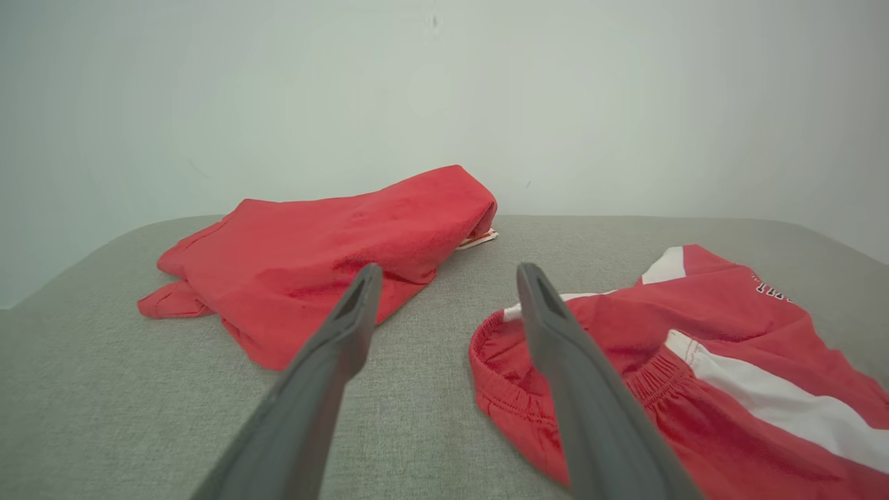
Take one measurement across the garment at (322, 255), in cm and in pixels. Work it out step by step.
Actual span ≈ 26.8 cm
Endpoints: (198, 315), (477, 182)
Apparent span = sqrt((477 - 198)^2 + (315 - 182)^2) = 309 px
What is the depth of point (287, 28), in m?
0.50
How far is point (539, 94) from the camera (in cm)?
57.2
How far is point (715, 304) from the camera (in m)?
0.26
